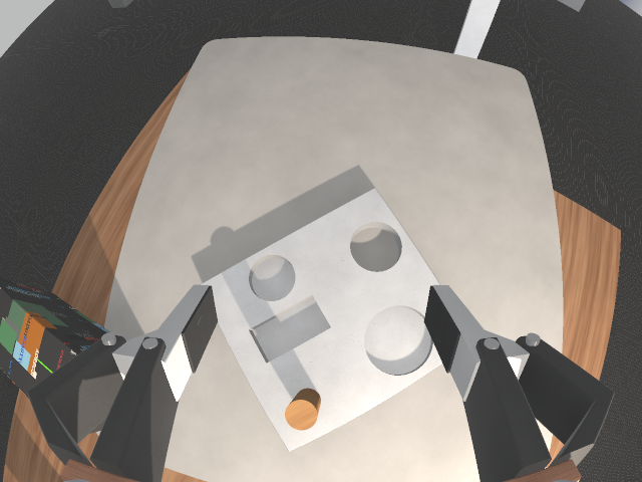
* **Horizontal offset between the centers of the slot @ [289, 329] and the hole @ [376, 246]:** 3.6 in
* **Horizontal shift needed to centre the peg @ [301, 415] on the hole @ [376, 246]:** 5.0 in
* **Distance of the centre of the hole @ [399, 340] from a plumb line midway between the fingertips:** 2.1 in
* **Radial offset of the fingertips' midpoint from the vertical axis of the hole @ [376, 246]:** 2.8 in
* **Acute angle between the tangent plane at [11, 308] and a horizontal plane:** 0°
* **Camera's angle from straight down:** 18°
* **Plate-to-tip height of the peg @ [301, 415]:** 2.0 in
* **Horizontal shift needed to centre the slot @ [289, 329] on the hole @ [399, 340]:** 3.2 in
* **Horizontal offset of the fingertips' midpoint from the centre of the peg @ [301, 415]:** 2.3 in
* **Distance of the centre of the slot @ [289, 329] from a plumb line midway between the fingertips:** 1.1 in
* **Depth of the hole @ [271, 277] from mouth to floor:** 0.4 in
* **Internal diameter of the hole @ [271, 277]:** 1.4 in
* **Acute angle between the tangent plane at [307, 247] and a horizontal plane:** 0°
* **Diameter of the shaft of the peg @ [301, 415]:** 0.7 in
